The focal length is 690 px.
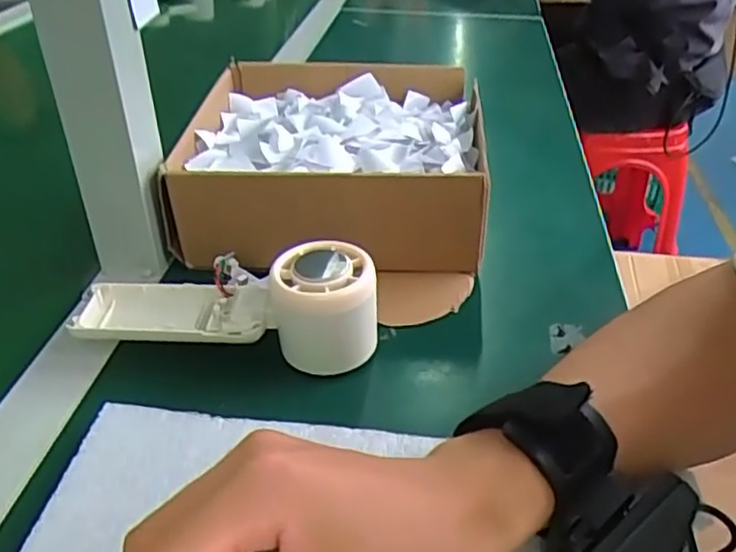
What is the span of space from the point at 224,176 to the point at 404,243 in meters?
0.12

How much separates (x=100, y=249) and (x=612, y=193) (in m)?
1.59

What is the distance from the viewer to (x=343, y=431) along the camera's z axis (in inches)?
12.79

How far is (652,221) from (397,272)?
1.46 meters

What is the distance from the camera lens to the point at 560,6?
56.70 inches

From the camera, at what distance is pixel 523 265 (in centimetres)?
47.4

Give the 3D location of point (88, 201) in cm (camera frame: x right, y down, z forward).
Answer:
(-17.2, -4.6, 42.3)

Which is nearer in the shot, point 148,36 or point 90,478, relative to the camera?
point 90,478

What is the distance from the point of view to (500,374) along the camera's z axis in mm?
399

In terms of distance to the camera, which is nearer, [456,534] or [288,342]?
[456,534]

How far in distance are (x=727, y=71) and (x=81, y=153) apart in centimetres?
129.3

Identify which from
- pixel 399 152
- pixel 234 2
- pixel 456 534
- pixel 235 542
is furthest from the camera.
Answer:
pixel 234 2

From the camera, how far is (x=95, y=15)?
0.35 meters

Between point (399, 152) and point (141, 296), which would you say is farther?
point (399, 152)

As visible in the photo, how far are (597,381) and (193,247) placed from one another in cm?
26.4

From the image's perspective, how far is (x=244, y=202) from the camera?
42.1cm

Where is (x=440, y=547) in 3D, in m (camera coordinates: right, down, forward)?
(0.022, 0.084, 0.211)

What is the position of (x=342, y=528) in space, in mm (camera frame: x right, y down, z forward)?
(-7, 72, 196)

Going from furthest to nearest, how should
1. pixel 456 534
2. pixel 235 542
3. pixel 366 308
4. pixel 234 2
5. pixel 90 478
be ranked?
pixel 234 2 → pixel 366 308 → pixel 90 478 → pixel 456 534 → pixel 235 542

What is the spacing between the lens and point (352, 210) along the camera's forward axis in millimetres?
422

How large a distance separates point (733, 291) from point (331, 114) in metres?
0.30

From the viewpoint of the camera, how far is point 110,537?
0.926 ft

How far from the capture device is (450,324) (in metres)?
0.41
